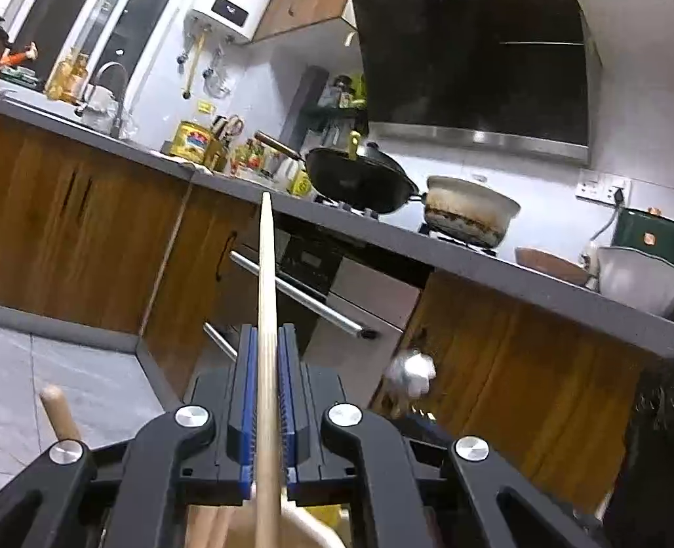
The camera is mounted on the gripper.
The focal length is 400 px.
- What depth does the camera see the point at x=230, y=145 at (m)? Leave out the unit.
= 1.79
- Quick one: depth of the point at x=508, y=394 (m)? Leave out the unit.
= 0.53
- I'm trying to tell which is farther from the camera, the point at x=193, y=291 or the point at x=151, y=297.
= point at x=151, y=297
